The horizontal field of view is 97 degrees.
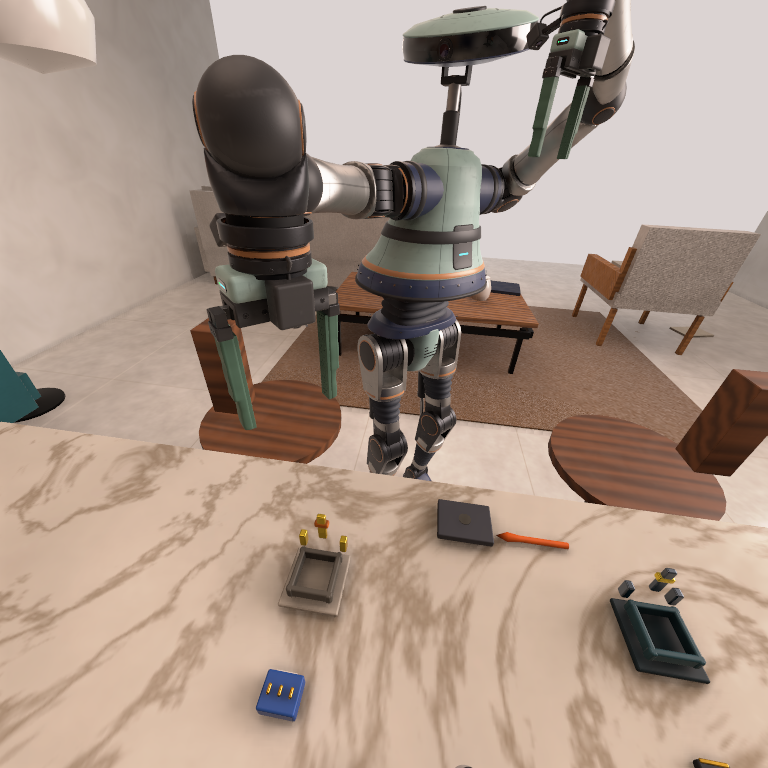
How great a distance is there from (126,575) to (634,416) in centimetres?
263.2

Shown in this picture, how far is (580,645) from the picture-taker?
34.4cm

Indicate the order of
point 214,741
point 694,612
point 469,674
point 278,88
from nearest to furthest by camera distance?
1. point 278,88
2. point 214,741
3. point 469,674
4. point 694,612

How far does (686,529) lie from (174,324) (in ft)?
11.75

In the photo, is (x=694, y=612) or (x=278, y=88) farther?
(x=694, y=612)

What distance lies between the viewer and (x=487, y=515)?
449 millimetres

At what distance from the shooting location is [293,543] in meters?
0.42

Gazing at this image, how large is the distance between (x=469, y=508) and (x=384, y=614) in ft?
0.56

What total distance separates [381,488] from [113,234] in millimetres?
3851

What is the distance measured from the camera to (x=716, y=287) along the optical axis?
102.87 inches

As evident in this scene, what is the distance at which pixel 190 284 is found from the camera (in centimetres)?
400.4

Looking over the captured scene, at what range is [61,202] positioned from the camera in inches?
102.48

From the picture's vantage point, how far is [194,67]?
379.5cm

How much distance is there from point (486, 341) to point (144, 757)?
9.972 ft

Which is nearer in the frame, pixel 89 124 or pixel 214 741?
pixel 214 741

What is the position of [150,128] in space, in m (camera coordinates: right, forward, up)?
(-2.298, 3.316, 2.515)

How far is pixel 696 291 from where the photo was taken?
8.687 feet

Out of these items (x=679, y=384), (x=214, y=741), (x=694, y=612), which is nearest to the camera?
(x=214, y=741)

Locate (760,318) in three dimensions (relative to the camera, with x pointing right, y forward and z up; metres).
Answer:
(4.277, 3.828, 0.744)

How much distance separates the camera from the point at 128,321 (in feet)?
10.15

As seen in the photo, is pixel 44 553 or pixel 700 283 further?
pixel 700 283

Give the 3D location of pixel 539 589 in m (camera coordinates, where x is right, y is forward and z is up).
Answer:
(0.179, 0.387, -0.236)

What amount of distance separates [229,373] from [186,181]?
4769mm
